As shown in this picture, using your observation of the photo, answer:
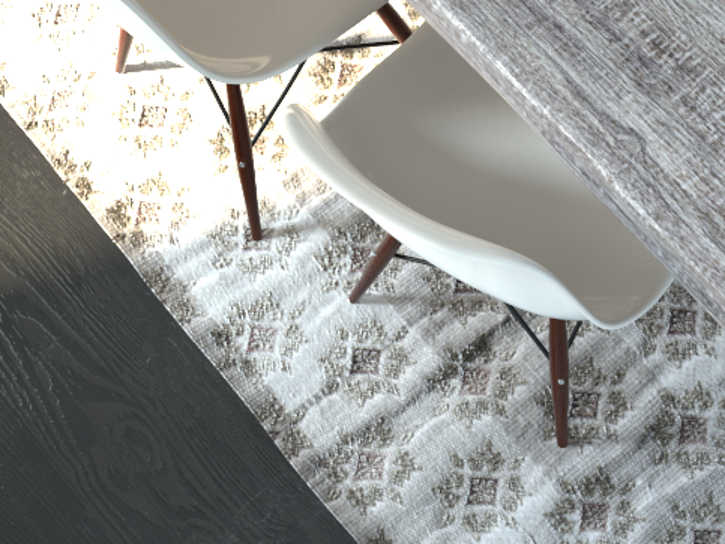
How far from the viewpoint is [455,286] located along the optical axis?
2.03m

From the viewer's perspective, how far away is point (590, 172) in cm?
125

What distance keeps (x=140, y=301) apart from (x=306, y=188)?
0.31 metres

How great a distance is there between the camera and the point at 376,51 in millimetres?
2201

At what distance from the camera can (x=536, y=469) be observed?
6.29ft

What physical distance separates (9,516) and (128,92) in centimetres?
71

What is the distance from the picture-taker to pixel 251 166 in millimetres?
1972

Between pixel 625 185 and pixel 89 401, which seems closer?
pixel 625 185

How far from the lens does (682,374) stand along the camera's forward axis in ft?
6.39

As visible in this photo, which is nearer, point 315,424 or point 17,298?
point 315,424

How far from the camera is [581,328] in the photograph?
6.51ft

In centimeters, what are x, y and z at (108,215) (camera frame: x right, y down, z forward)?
(-40, -9, 214)

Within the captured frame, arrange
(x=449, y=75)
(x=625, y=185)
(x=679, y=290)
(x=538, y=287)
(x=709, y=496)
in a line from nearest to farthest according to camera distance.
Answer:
(x=625, y=185)
(x=538, y=287)
(x=449, y=75)
(x=709, y=496)
(x=679, y=290)

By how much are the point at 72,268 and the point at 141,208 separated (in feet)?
0.47

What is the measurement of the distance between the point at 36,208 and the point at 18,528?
514 millimetres

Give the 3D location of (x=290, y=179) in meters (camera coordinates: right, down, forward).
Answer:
(-0.11, -0.15, 2.13)

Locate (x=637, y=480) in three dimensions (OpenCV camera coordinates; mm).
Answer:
(397, 300, 1895)

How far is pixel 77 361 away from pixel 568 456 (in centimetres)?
76

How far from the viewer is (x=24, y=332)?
2.08 metres

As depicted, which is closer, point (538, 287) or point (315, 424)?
point (538, 287)

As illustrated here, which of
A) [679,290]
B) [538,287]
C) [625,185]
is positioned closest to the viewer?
[625,185]

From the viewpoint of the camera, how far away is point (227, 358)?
2.03m

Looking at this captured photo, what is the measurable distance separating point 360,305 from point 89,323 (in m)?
0.42
